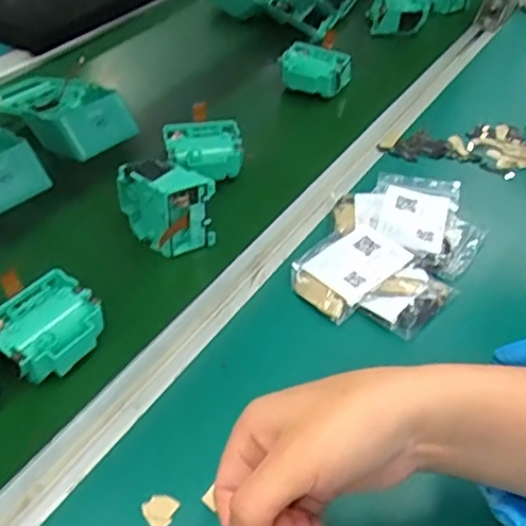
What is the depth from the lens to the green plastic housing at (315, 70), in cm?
75.9
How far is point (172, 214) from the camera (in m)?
0.522
